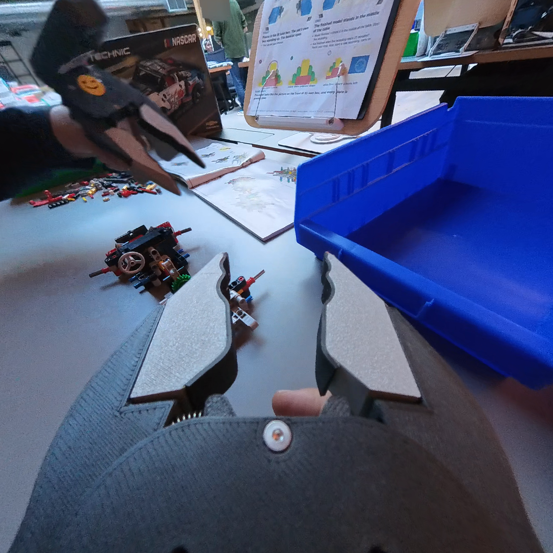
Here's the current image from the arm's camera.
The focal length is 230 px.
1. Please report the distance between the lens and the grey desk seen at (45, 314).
26.4 cm from the camera.
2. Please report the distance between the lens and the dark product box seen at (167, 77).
73.1 cm from the camera.
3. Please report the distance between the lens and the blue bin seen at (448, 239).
26.0 cm from the camera.
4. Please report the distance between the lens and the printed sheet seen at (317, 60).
43.0 cm from the camera.
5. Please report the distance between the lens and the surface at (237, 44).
351.8 cm from the camera.
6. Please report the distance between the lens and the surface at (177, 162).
60.2 cm from the camera.
